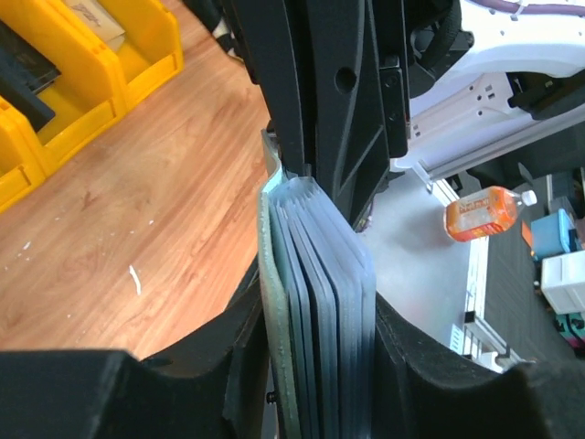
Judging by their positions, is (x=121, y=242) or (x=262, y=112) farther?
(x=262, y=112)

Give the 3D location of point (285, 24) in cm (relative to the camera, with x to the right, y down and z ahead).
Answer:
(-0.2, -5.7, 11.6)

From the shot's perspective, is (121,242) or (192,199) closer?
(121,242)

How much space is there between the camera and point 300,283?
8.4cm

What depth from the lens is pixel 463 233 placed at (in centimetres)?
89.2

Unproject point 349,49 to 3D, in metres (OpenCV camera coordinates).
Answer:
(0.018, -0.052, 0.121)

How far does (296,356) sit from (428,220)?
0.863 metres

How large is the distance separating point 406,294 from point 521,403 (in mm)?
771

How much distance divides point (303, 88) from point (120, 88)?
397 millimetres

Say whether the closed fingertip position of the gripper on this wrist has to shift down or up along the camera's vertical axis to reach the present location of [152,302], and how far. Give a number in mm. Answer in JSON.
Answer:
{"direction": "down", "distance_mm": 73}

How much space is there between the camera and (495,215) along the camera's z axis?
83.8 centimetres

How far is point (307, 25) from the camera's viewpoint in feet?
0.397

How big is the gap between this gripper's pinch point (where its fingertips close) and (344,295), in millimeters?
64

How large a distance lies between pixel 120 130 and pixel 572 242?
4.229 meters

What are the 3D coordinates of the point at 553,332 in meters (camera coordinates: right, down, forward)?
(2.473, 1.070, 3.543)

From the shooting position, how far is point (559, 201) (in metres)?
4.058

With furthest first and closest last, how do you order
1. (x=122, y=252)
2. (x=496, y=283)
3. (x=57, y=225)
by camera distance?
(x=496, y=283) > (x=122, y=252) > (x=57, y=225)

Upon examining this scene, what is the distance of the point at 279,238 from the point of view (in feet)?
0.317

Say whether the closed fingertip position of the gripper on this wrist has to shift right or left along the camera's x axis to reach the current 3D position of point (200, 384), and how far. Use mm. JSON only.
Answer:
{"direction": "left", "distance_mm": 20}

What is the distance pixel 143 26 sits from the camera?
516 millimetres

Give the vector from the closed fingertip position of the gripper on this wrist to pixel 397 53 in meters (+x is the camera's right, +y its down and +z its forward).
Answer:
(0.033, -0.086, 0.006)

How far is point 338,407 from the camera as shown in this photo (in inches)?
3.65

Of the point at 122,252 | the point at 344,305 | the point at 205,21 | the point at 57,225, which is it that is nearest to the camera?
the point at 344,305

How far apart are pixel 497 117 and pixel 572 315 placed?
161.57 inches

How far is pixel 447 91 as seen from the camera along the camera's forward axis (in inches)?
20.12

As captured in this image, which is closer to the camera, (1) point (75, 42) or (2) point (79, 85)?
(1) point (75, 42)

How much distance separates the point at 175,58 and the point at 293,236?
50.9 cm
